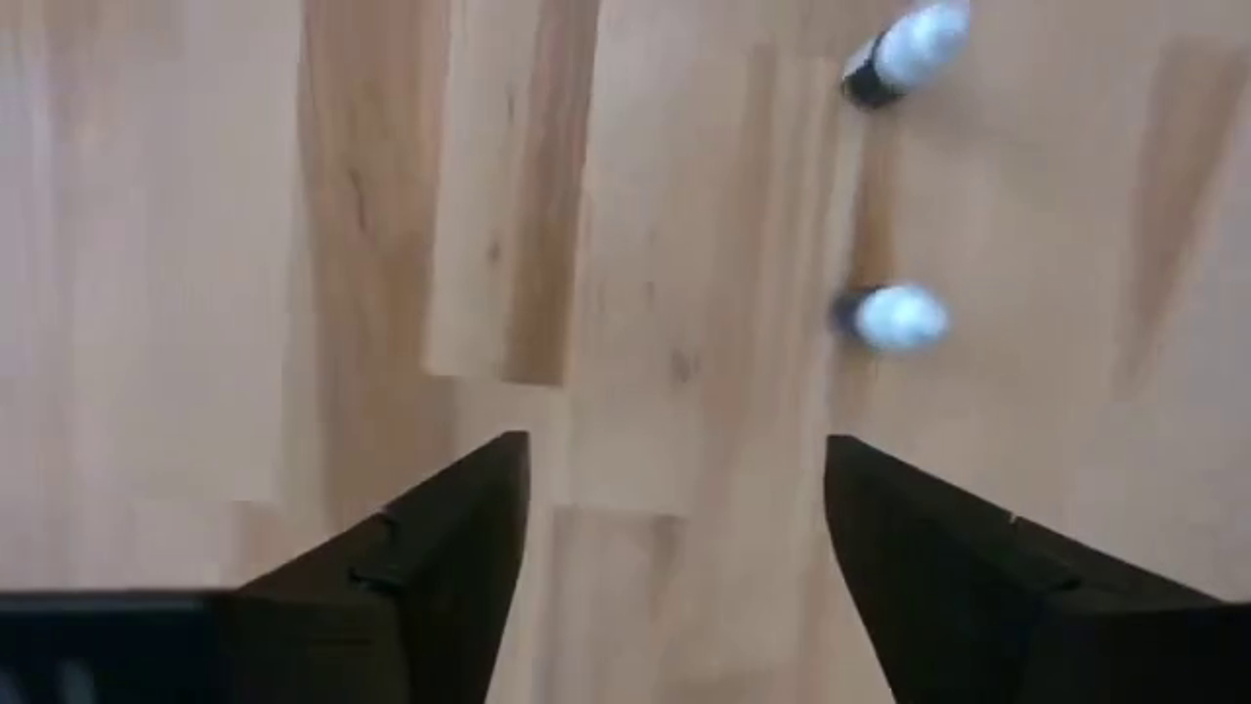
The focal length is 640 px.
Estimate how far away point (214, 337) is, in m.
0.194
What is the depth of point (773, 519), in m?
0.212
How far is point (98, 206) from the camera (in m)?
0.187
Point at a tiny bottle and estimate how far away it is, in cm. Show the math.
Location: (892, 315)
Opposite edges: (892, 286), (892, 351)
Size in pixels = 351 − 286 = 65 px
Physical size ≈ 1.8 cm
Depth = focal length × physical size ÷ size in pixels = 640 × 1.8 ÷ 65 = 17.7 cm
